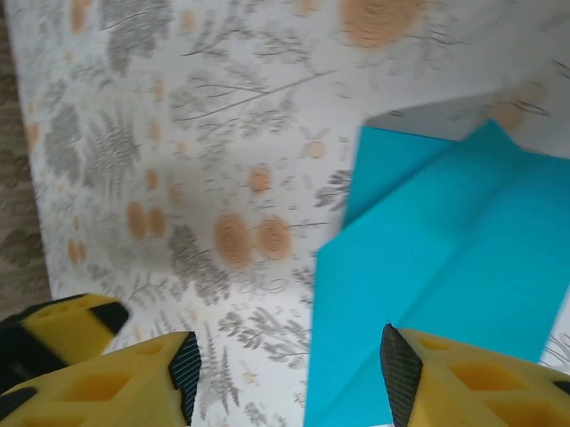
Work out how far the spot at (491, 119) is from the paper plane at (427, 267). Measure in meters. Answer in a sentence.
I get 0.068 meters.

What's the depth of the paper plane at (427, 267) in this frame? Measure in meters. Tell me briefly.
Roughly 0.159 meters.

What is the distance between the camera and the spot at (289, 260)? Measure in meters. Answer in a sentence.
I'd estimate 0.216 meters.

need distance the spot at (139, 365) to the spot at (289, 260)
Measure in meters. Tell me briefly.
0.148 meters

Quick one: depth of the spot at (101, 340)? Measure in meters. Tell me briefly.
0.240 meters or so.

